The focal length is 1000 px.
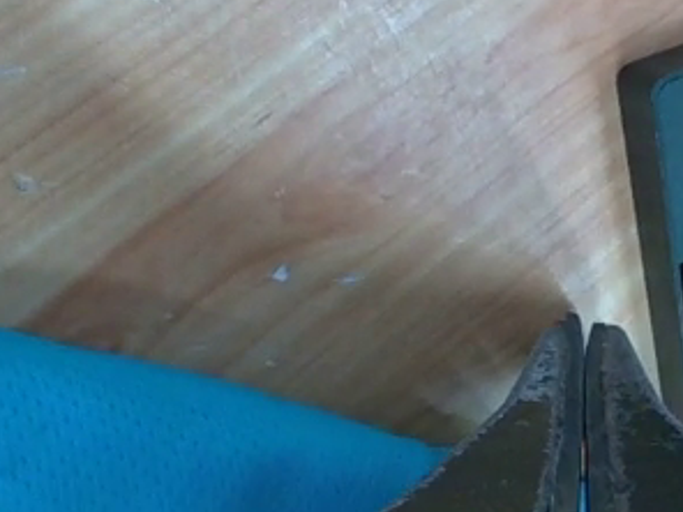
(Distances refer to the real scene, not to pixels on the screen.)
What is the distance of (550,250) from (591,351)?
0.79 inches

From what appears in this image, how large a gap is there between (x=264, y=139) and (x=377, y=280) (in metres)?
0.025

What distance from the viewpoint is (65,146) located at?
0.385ft

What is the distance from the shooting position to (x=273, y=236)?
0.421 ft

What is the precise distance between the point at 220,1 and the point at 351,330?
0.046 meters

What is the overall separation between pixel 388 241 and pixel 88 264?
0.036m

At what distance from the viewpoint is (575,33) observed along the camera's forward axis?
0.130m

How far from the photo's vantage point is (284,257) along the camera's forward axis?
0.130 metres

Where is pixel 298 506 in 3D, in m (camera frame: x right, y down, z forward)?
(-0.004, 0.030, 0.124)

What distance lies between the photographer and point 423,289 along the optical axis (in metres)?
0.138

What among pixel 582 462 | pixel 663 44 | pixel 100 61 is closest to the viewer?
pixel 582 462

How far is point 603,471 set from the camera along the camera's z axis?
3.49 inches

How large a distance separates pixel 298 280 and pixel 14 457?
0.124ft

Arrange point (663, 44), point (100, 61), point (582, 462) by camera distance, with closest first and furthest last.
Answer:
point (582, 462), point (100, 61), point (663, 44)

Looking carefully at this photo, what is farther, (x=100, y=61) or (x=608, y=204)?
(x=608, y=204)

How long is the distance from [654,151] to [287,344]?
5.5cm

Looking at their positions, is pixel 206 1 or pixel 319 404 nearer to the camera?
pixel 206 1

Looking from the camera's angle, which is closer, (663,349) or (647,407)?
(647,407)

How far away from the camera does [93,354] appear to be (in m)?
0.121

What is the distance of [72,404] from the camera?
115 millimetres

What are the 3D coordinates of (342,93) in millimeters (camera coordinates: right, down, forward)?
(0, -20, 124)

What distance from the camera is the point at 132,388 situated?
0.389 ft

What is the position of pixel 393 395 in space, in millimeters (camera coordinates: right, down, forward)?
(8, 20, 143)
